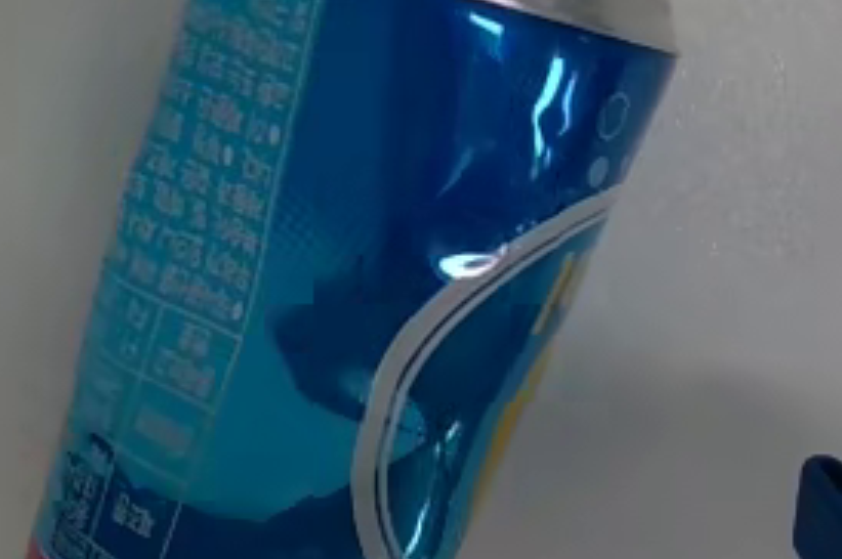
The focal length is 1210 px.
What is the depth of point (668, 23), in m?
0.144
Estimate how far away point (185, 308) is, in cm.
12.3
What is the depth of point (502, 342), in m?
0.116
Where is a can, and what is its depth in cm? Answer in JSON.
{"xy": [361, 201], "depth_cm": 11.2}
